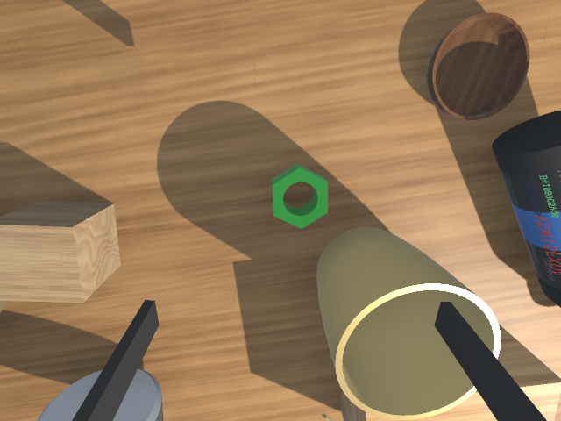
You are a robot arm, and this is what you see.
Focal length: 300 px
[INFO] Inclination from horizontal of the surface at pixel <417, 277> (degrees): 90
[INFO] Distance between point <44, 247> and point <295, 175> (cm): 16.0
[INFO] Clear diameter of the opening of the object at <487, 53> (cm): 5.9
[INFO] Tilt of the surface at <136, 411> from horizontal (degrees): 90
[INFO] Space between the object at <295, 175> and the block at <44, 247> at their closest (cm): 11.9
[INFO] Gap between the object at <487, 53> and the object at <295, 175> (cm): 8.9
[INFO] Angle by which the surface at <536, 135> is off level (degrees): 90
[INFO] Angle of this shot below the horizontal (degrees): 73
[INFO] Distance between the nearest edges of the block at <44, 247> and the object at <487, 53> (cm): 23.8
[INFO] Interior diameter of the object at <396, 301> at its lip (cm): 8.1
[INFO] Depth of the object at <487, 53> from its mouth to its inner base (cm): 1.3
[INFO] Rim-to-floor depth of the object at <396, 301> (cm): 9.4
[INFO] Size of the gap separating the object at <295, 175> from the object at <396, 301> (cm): 2.5
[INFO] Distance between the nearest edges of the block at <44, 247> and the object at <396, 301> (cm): 15.3
